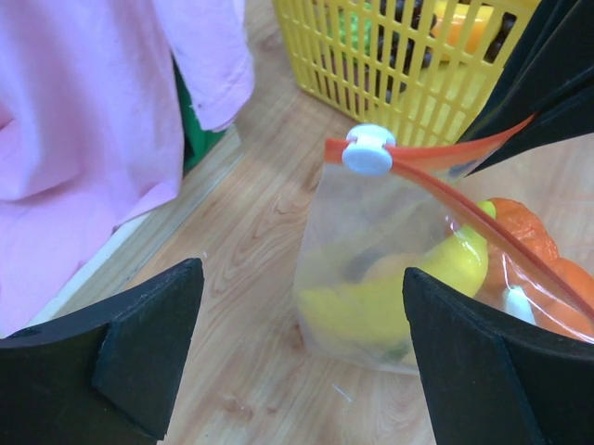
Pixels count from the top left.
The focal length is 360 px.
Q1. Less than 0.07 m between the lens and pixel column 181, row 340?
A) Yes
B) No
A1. B) No

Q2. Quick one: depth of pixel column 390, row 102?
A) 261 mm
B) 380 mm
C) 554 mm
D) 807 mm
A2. B) 380 mm

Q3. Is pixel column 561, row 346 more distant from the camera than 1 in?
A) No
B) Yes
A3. B) Yes

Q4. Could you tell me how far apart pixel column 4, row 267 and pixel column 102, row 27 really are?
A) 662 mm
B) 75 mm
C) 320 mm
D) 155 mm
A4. C) 320 mm

